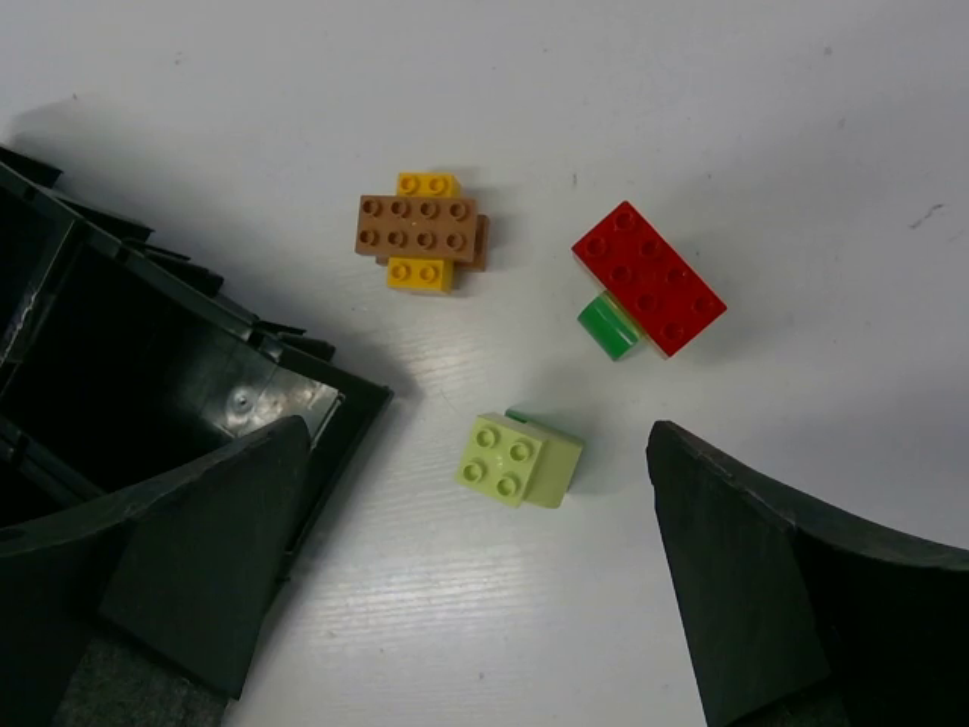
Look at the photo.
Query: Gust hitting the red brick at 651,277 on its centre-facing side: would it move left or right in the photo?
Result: Right
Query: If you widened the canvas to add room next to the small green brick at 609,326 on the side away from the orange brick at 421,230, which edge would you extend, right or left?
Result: Right
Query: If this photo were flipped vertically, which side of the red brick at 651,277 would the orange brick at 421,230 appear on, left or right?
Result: Left
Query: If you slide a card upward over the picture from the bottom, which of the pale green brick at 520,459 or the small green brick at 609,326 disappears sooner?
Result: The pale green brick
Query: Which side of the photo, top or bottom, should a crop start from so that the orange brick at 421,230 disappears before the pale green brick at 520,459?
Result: Top
